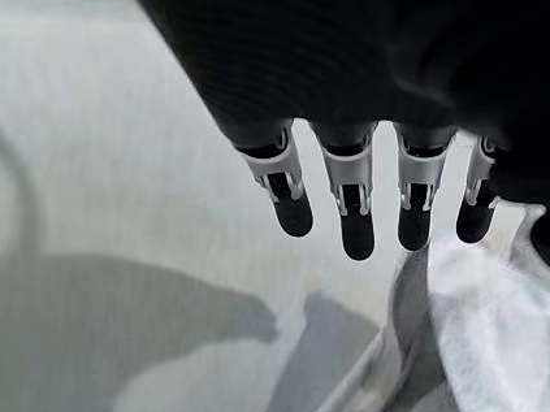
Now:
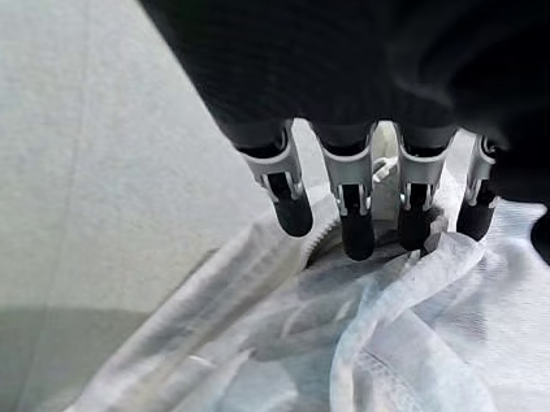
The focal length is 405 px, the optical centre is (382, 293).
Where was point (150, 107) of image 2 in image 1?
[341, 264]
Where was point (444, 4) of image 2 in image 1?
on the gripper
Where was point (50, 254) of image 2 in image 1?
[263, 382]
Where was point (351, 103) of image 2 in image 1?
on the gripper
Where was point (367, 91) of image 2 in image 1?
on the gripper
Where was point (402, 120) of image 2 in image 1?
on the gripper
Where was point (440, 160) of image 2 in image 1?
on the gripper
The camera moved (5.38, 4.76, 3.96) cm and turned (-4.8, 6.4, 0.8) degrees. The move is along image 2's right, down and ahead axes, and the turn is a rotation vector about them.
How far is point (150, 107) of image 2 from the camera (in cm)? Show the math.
Same point in image 1: (341, 264)
Lens distortion: small
Corrected for the turn = (341, 264) rotated by (4.8, -6.4, -0.8) degrees = (293, 230)
Shift in x = 293 - 150 = 143 px
Pixels from centre = 293 - 382 = -89 px
Depth = (focal length * move right - pixels from centre * move ahead) / shift = (405 * 5.38 - (-89) * 3.96) / 143 = (2178.9 - (-352.44)) / 143 = 2531.34 / 143 = 17.7 cm
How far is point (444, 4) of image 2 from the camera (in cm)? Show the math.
Same point in image 1: it moves with the camera, so can't triangulate
Depth: about 4.9 cm
